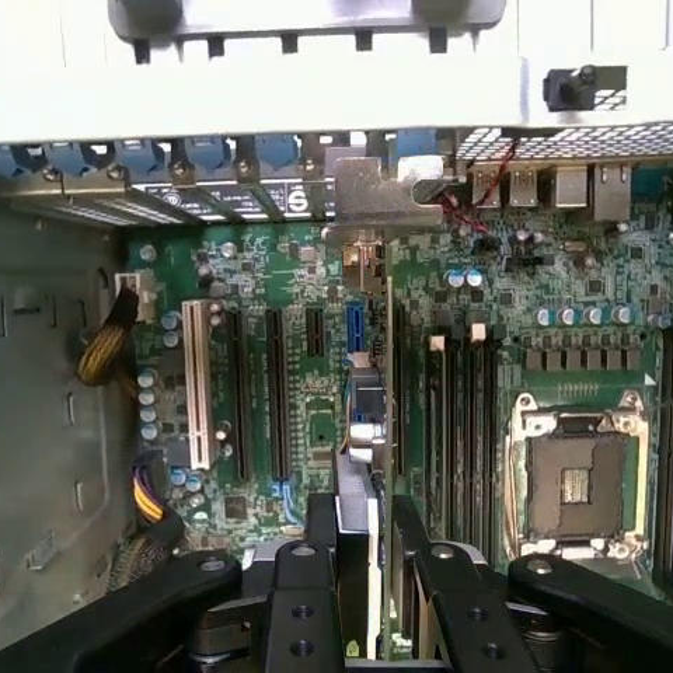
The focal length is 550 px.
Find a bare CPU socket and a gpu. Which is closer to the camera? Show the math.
Bare CPU socket: pixel (579, 478), depth ≈ 29.1 cm
Gpu: pixel (363, 433), depth ≈ 14.5 cm
Compare the depths: 14.5 < 29.1
Closer to the camera: gpu
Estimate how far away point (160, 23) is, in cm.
28.4
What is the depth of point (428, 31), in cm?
29.0
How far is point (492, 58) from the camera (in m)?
0.127
